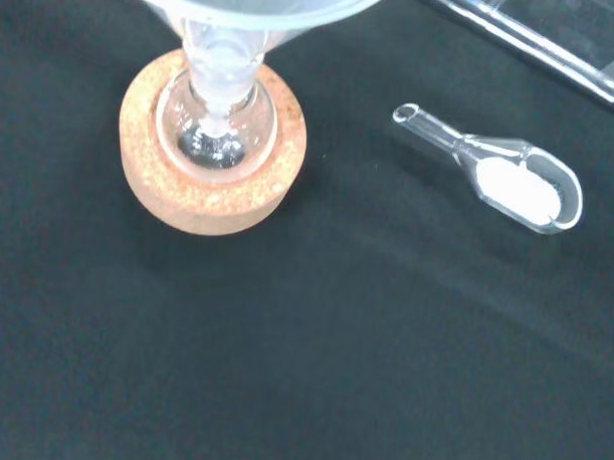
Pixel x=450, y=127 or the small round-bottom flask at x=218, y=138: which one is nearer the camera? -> the small round-bottom flask at x=218, y=138
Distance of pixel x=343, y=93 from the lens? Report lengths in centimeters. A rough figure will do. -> 32 cm
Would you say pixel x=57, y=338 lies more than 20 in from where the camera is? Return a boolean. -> false
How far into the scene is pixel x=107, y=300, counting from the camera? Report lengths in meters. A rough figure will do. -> 0.26 m
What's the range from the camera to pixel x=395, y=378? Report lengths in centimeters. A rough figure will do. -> 28 cm
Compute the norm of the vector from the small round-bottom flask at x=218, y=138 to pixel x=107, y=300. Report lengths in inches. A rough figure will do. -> 3 in
